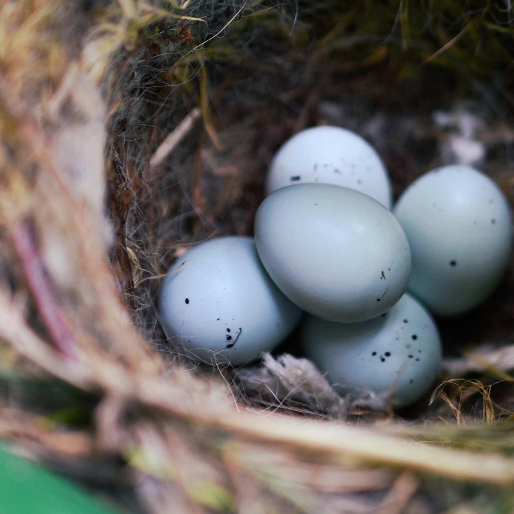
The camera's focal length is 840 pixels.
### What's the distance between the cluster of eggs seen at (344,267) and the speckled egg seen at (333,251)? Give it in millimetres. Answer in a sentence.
Between the cluster of eggs seen at (344,267) and the speckled egg seen at (333,251), the distance is 2 millimeters.

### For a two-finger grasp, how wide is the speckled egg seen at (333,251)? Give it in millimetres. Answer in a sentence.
A gripper closing on the speckled egg seen at (333,251) needs an opening of about 15 millimeters.

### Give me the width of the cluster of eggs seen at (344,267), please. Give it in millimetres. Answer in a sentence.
The physical width of the cluster of eggs seen at (344,267) comes out to 45 millimeters.

